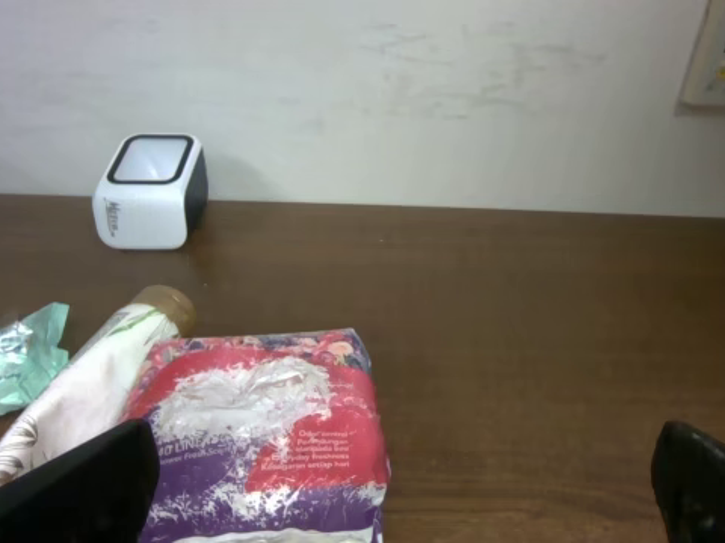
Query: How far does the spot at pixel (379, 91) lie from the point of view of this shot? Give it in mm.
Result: 561 mm.
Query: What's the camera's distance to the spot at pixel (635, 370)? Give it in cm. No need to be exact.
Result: 36 cm.
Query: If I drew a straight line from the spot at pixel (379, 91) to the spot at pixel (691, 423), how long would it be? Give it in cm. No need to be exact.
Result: 44 cm.
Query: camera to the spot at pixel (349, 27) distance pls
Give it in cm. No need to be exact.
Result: 53 cm.
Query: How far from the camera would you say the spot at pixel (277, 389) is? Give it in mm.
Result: 254 mm.
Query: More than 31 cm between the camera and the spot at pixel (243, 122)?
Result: Yes.
